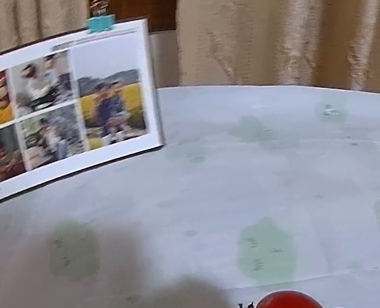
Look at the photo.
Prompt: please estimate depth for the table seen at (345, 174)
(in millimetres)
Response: 316 millimetres

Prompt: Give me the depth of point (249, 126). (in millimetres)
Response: 406 millimetres

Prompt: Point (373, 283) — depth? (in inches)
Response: 8.0 inches

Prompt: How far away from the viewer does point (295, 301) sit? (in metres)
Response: 0.101 metres

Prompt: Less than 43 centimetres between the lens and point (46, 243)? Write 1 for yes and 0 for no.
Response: 1

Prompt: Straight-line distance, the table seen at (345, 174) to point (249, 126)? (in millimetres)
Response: 132 millimetres

